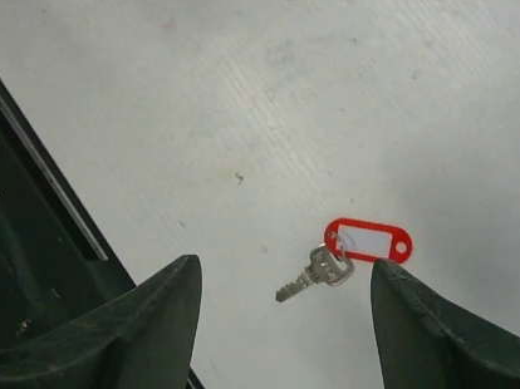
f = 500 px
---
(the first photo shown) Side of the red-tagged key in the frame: right.
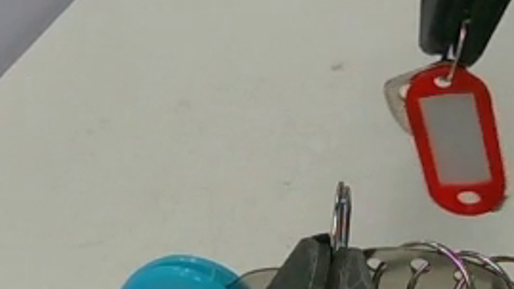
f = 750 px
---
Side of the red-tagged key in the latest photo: right.
